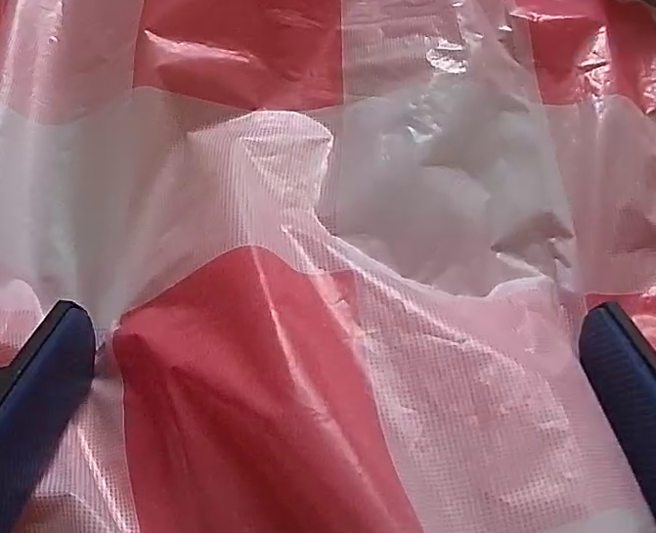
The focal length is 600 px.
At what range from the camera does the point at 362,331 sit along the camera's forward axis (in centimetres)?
11.1

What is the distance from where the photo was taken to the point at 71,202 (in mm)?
130

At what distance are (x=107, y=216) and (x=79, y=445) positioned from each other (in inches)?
2.04

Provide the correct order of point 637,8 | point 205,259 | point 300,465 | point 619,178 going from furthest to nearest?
point 637,8, point 619,178, point 205,259, point 300,465

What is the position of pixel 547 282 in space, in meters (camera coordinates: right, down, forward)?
(0.048, 0.005, 0.127)

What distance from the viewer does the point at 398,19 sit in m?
0.15

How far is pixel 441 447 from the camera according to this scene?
9.9cm

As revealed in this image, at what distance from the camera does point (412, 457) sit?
0.318 ft

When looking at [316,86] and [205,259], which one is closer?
[205,259]

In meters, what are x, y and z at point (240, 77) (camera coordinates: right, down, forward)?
(-0.022, -0.047, 0.145)

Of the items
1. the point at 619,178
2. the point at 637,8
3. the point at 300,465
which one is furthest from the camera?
the point at 637,8

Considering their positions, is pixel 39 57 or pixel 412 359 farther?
pixel 39 57

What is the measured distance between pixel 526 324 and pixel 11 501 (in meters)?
0.10

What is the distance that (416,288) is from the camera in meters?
0.12

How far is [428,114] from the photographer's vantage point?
14.4cm

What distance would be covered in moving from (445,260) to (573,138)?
0.05 metres

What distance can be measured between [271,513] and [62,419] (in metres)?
0.04

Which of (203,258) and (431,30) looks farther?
(431,30)

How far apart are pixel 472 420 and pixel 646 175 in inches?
3.27

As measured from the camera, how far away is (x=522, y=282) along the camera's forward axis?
0.13m

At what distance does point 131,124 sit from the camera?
138 mm

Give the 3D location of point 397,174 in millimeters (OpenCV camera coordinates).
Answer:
(16, -21, 137)

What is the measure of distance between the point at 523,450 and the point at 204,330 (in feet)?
0.20
